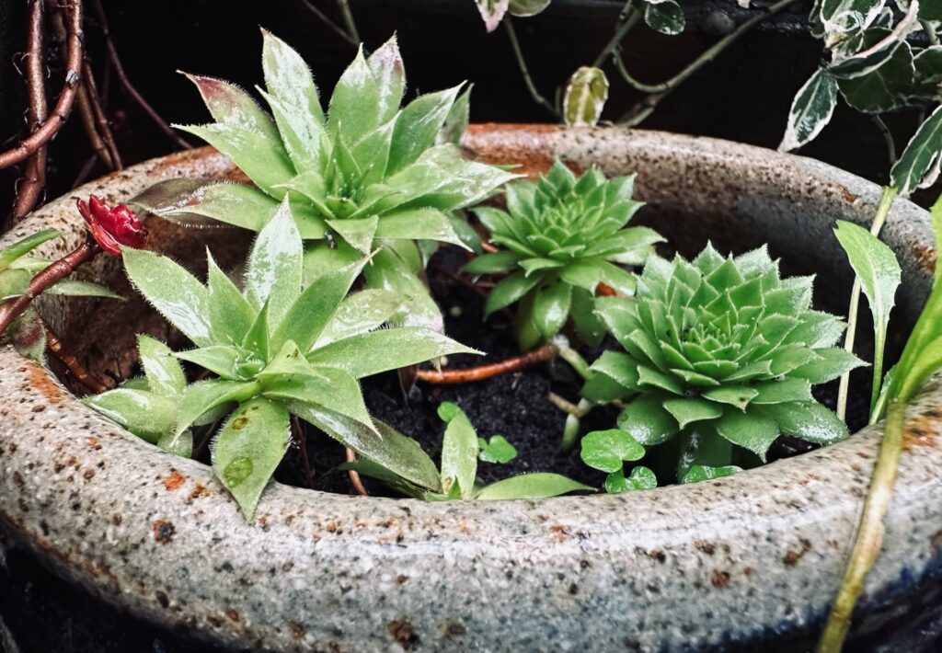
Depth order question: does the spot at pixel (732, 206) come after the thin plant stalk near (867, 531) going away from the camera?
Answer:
Yes.
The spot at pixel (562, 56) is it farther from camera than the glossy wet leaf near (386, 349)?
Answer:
Yes.
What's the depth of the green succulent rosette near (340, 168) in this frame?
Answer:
368 millimetres.
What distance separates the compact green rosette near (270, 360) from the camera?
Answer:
313 millimetres.
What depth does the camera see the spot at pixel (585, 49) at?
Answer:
538 millimetres.
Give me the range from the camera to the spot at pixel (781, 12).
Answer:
511 millimetres.
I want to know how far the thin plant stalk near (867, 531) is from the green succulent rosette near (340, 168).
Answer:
177 millimetres.
